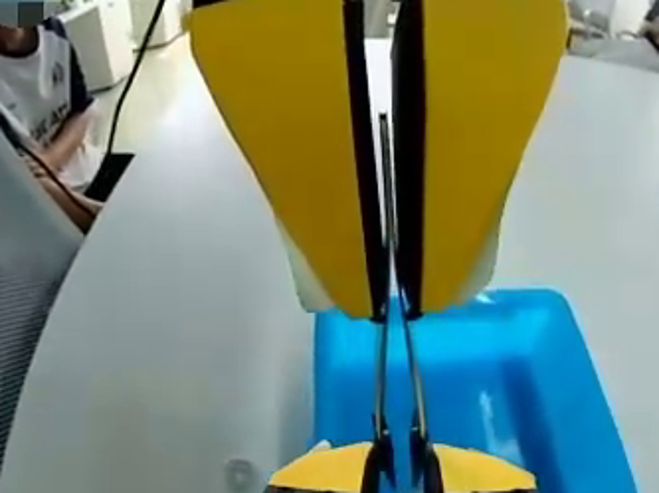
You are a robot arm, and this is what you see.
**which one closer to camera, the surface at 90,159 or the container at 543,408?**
That's the container at 543,408.

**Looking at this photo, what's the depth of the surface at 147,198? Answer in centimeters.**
Maybe 35.8 cm.

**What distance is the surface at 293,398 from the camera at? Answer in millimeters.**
It's 211 mm away.

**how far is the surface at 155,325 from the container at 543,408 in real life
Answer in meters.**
It comes to 0.234 m.

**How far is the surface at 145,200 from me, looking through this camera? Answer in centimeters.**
The camera is 35.7 cm from the surface at 145,200.

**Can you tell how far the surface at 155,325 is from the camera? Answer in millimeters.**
Roughly 253 mm from the viewpoint.

